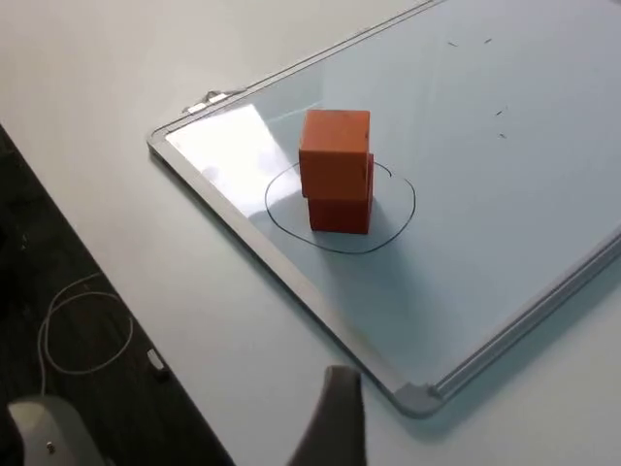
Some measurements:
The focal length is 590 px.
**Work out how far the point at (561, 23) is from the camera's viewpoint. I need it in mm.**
Roughly 715 mm from the viewpoint.

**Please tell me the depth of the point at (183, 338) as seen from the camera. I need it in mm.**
Somewhere near 452 mm.

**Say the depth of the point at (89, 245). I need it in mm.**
It's roughly 517 mm from the lens.

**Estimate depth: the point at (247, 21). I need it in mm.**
It's roughly 754 mm from the lens.

